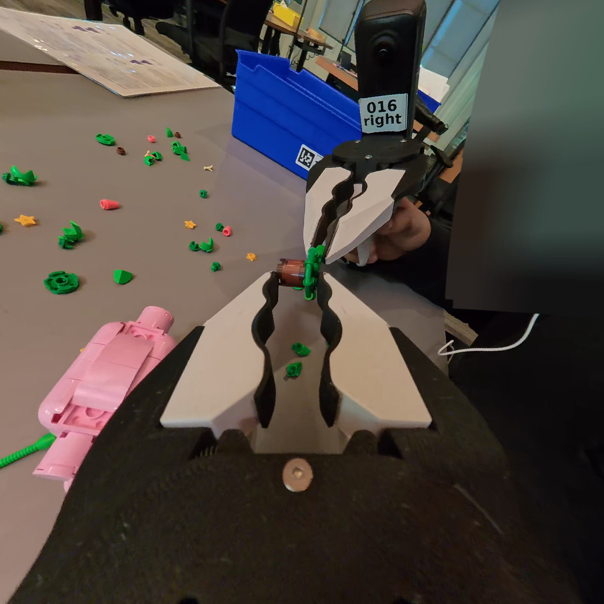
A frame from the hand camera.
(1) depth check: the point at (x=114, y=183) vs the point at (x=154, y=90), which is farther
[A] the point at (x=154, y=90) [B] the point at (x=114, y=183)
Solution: A
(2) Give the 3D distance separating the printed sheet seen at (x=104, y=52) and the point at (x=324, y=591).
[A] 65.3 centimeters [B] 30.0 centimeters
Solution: A
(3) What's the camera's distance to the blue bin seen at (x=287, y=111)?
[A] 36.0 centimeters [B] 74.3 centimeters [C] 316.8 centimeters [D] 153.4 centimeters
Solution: A
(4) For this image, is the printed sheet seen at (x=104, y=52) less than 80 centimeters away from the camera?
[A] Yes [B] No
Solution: A
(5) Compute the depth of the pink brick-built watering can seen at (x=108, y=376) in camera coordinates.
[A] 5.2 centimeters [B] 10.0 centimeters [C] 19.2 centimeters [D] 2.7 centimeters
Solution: B
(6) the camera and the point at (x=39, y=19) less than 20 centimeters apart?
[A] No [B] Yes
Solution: A
